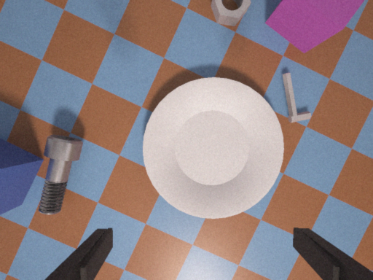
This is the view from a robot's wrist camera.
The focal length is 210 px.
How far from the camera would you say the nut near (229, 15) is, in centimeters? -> 20.5
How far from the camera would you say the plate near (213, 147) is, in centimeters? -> 22.4
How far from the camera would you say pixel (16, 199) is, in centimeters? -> 21.3
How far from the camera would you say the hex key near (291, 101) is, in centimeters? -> 22.1
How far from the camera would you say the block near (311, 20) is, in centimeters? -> 18.3
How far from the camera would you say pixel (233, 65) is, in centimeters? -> 22.4
